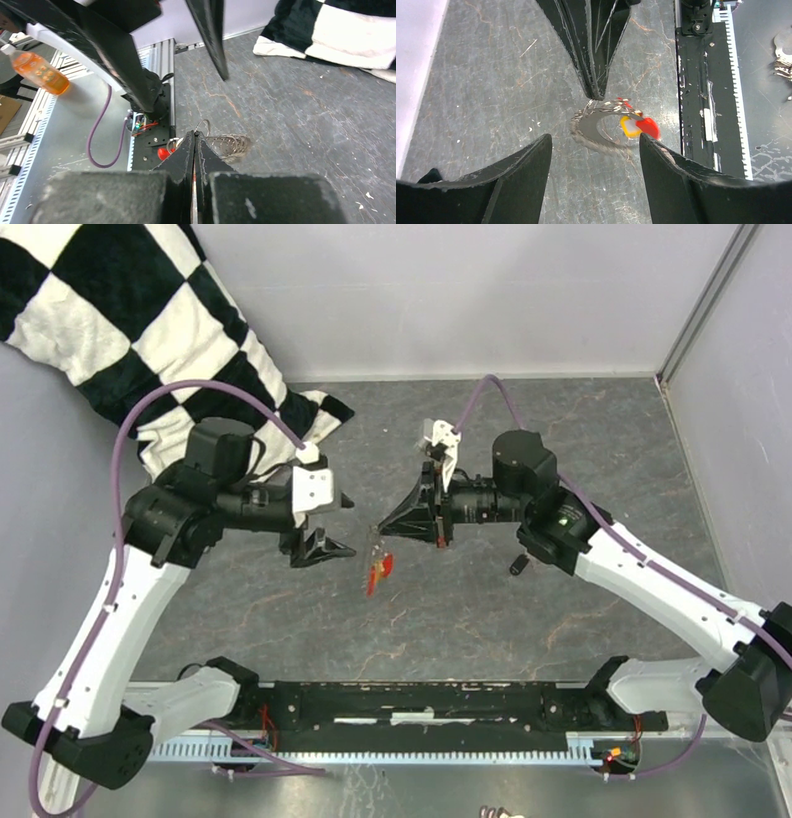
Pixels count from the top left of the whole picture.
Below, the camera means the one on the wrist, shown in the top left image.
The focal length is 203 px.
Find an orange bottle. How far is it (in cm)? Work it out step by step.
Pixel: (39, 72)
Edge pixels: (27, 78), (41, 57)
Size in pixels = √((41 − 27)² + (78 − 57)²) = 25 px
Actual size ≈ 8.3 cm
Distance from the camera = focal length × actual size ÷ size in pixels = 203 × 8.3 ÷ 25 = 67.4 cm
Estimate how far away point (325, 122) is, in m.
0.425
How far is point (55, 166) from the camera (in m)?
0.577
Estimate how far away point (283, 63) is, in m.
0.534
